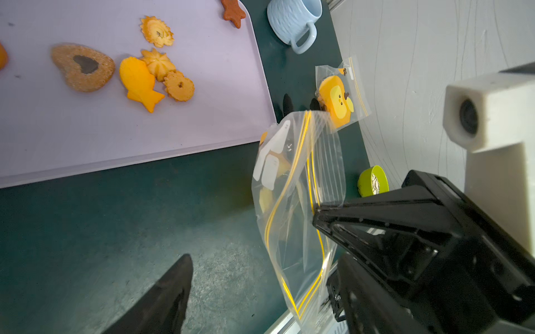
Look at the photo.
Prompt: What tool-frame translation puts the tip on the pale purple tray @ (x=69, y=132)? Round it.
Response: 0.20 m left / 0.02 m up / 0.12 m forward.

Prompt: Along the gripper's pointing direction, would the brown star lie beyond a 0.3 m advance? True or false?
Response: True.

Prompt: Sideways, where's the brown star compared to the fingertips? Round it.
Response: 0.06 m left.

